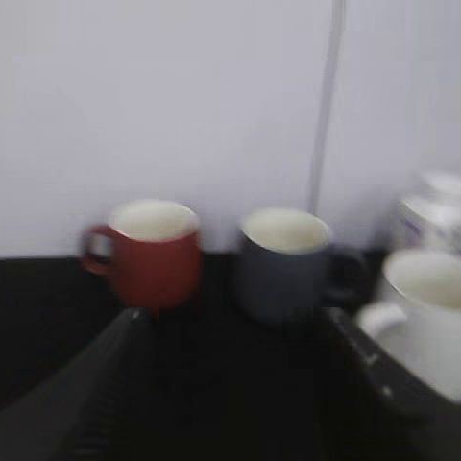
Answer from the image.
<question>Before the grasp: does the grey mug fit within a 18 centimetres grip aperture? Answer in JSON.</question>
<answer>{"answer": true}</answer>
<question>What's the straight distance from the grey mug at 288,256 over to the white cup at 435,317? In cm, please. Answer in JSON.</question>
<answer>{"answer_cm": 12.9}</answer>
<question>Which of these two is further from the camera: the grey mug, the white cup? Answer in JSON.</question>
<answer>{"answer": "grey mug"}</answer>
